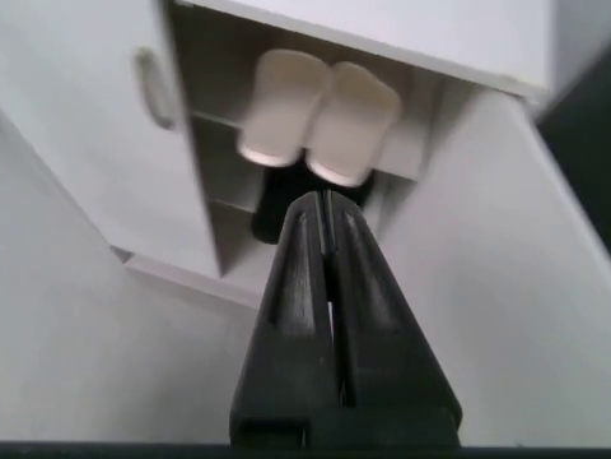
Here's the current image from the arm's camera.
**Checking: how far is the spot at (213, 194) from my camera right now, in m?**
0.697 m

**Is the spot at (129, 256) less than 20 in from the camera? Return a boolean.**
false

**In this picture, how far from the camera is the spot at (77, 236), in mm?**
1016 mm

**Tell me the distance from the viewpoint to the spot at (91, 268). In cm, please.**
98.3 cm

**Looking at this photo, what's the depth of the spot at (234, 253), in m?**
0.904 m

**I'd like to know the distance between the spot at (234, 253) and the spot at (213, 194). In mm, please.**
235 mm

